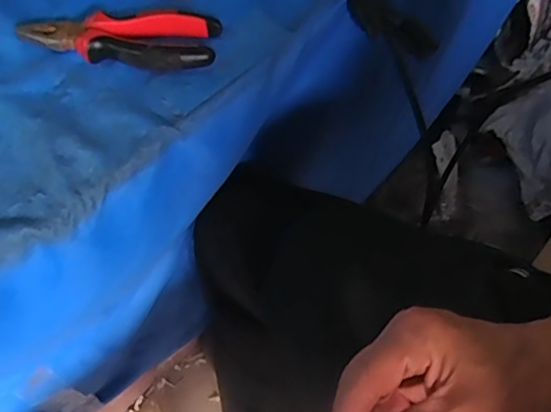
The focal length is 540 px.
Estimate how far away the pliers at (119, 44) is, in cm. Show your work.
Opposite edges: (16, 32), (221, 32)
Actual span across the view ≈ 16.1 cm
Apparent span = 221 − 16 = 205 px
Distance = focal length × actual span / apparent span = 540 × 16.1 / 205 = 42.4 cm
